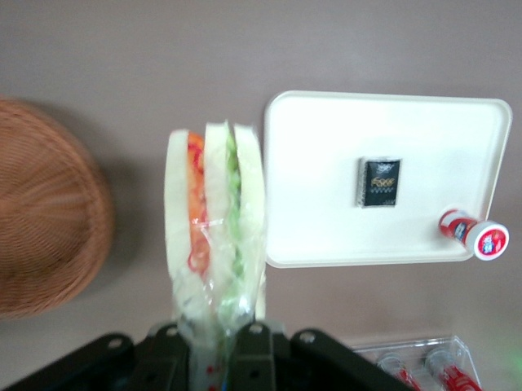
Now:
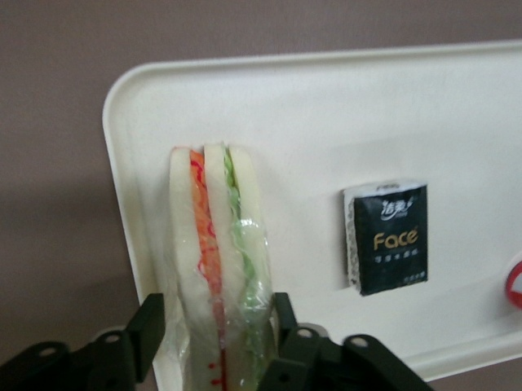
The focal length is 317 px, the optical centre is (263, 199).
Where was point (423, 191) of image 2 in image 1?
[398, 163]
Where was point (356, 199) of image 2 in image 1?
[367, 162]
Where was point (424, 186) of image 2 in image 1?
[398, 161]
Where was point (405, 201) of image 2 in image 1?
[389, 166]
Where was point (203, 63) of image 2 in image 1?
[307, 91]
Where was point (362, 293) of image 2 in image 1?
[362, 207]
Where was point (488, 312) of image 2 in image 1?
[428, 235]
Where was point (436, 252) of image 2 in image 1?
[404, 197]
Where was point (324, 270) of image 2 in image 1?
[345, 196]
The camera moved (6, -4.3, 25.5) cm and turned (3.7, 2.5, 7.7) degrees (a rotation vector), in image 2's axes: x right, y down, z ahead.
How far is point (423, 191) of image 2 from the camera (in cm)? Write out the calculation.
Match in image 1: (398, 163)
Lens distortion: small
Without the rotation = (398, 163) rotated by (-3.7, -2.5, -7.7) degrees = (377, 168)
Parallax in x = 377 − 423 = -46 px
Pixels from centre = 377 − 263 = 114 px
Depth = (focal length × move right − pixels from centre × move ahead) ÷ parallax = (317 × 6 − 114 × 25.5) ÷ (-46) = (1902 − 2907) ÷ (-46) = -1005 ÷ (-46) = 21.8 cm
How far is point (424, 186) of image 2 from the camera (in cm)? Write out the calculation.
Match in image 1: (398, 161)
Lens distortion: small
Without the rotation = (398, 161) rotated by (-3.7, -2.5, -7.7) degrees = (376, 166)
Parallax in x = 376 − 424 = -48 px
Pixels from centre = 376 − 263 = 113 px
Depth = (focal length × move right − pixels from centre × move ahead) ÷ parallax = (317 × 6 − 113 × 25.5) ÷ (-48) = (1902 − 2881.5) ÷ (-48) = -979.5 ÷ (-48) = 20.4 cm
